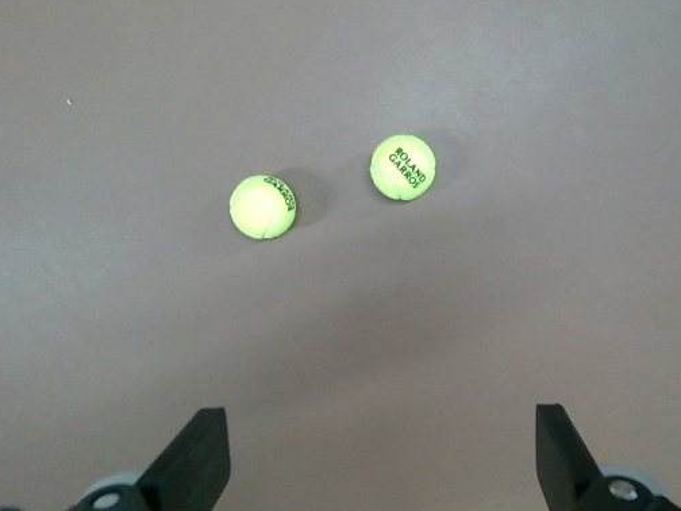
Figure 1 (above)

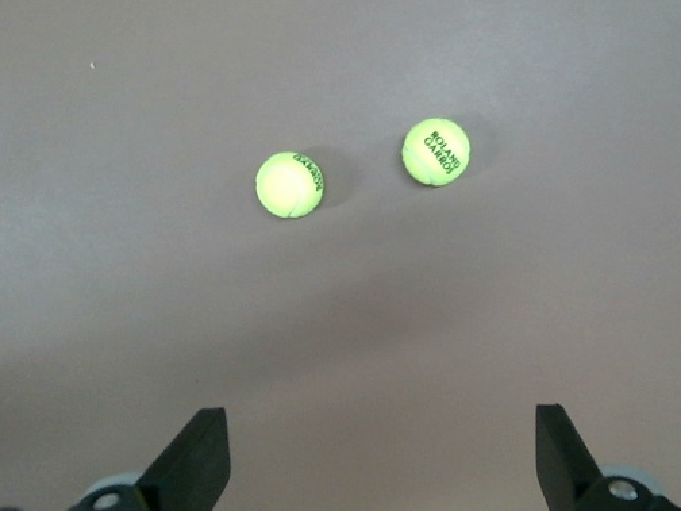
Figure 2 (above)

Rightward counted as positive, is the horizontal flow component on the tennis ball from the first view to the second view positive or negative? positive
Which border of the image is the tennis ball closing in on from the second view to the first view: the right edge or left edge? left edge
